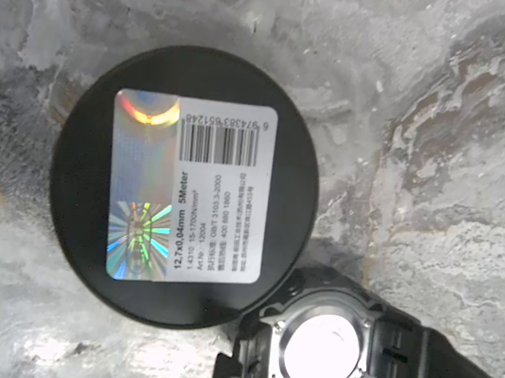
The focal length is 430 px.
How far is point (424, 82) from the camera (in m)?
0.160
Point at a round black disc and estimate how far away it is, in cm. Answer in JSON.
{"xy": [200, 73], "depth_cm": 12.4}
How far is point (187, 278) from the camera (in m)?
0.137
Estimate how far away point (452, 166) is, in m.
0.169
